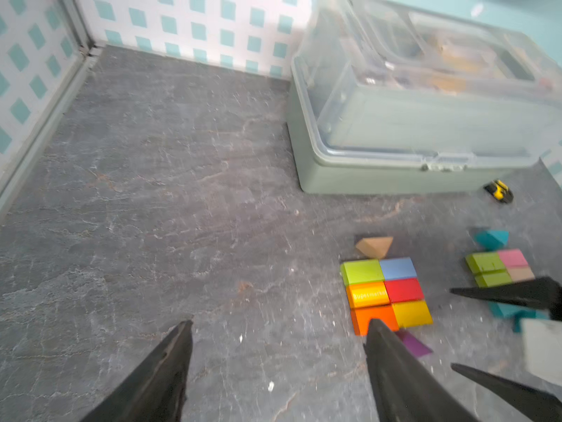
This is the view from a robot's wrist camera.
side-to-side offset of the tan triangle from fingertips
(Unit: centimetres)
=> right: 15.5
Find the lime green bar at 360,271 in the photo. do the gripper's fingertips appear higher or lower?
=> lower
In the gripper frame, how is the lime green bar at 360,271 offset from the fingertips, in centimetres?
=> right: 12.4, then down: 15.6, then forward: 21.1
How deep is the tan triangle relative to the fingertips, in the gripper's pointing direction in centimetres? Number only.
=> 24.6
